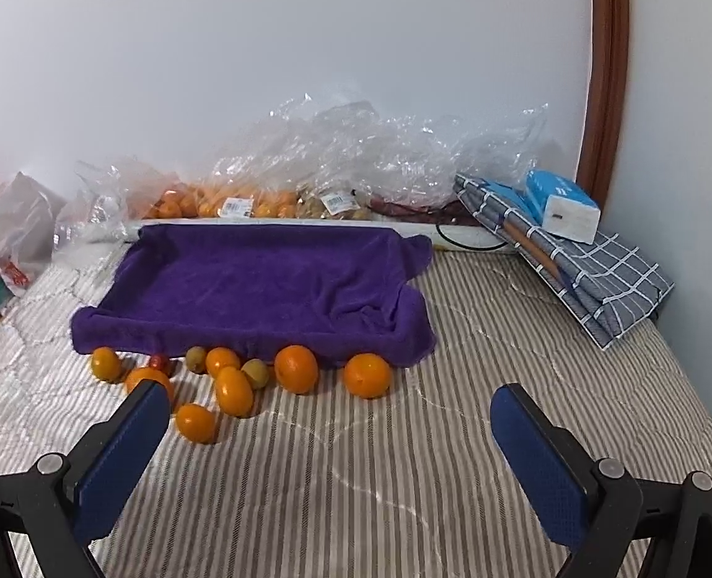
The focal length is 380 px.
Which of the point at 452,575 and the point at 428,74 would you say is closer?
the point at 452,575

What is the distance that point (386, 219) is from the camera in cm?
55.7

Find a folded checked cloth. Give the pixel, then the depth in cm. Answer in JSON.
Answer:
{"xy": [588, 274], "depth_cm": 37.7}

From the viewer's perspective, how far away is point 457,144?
0.55 meters

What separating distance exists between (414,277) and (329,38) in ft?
1.32

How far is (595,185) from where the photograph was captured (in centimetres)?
62.0

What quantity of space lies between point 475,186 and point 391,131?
0.527ft

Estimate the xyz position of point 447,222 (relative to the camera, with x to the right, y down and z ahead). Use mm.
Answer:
(132, -95, 532)

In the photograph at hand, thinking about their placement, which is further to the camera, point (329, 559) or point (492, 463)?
point (492, 463)

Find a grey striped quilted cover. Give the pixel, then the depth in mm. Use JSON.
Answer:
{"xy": [383, 504], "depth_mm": 242}

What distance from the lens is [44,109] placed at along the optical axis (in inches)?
20.16

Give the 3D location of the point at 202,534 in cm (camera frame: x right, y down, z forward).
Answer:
(-10.3, 17.4, 21.1)

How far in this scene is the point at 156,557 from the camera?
18.8 centimetres

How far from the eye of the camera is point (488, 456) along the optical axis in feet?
0.90

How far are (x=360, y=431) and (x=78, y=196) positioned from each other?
0.54 metres

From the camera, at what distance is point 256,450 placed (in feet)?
0.91

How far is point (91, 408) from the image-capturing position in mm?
287

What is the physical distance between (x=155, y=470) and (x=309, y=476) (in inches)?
4.86

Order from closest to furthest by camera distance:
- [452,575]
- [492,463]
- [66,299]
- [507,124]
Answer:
[452,575] < [492,463] < [66,299] < [507,124]
